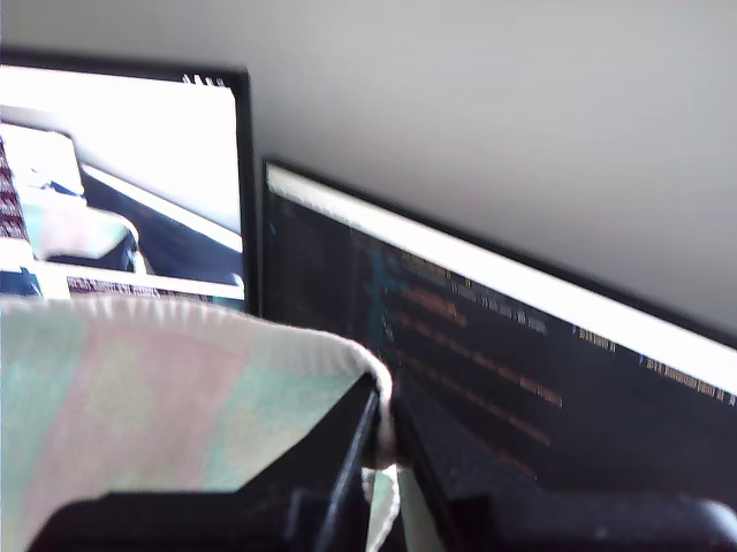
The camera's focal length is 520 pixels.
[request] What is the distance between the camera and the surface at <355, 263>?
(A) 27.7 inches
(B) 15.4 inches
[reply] B
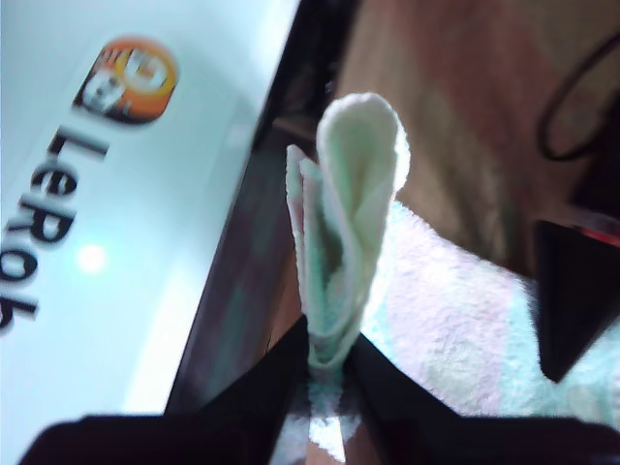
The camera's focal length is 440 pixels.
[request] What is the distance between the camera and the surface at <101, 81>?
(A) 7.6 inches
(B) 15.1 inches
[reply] A
